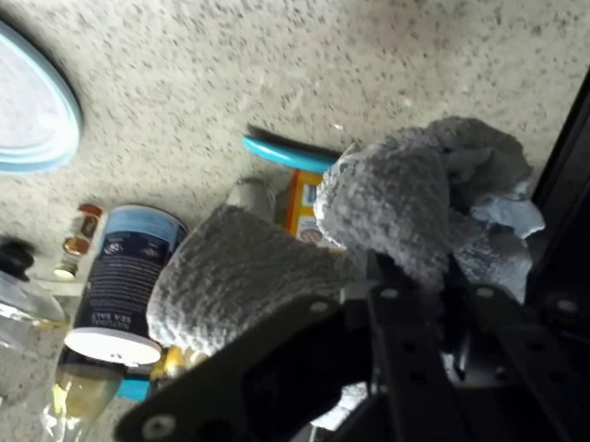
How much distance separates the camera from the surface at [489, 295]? 12.7 centimeters
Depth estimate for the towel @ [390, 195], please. 15.6 centimeters
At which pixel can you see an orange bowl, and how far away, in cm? can't see any orange bowl
